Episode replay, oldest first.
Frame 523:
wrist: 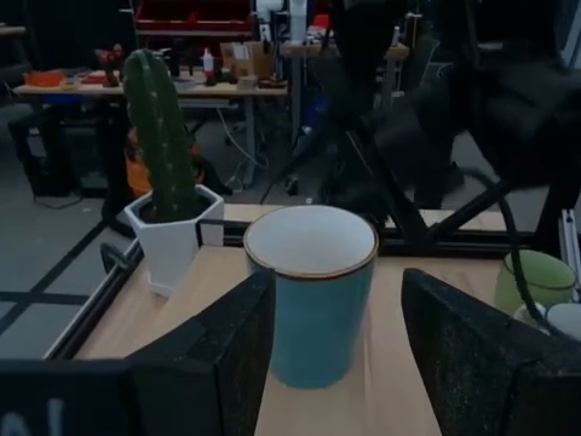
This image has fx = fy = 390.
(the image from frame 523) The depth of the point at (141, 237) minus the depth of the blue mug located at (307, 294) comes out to 32.4 cm.
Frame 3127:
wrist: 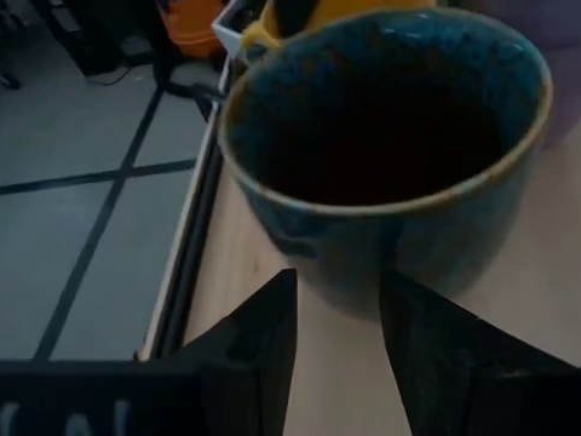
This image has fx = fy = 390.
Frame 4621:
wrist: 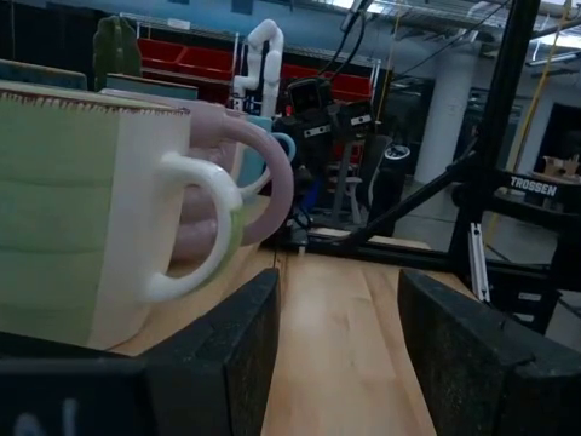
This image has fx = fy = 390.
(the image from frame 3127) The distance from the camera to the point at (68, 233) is 180.5 cm.
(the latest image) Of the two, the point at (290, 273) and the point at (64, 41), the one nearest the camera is the point at (290, 273).
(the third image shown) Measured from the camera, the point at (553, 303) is 75.7 cm away.
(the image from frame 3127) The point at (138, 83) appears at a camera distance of 250.1 cm.
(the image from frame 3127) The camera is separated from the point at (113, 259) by 162.9 cm.
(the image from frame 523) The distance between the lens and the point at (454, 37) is 28.6 cm.
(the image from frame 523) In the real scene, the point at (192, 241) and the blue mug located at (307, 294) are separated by 35.7 cm, point to point.
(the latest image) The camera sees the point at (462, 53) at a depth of 499.2 cm.
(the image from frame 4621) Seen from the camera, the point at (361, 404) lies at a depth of 36.5 cm.
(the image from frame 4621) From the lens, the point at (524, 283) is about 74.8 cm away.
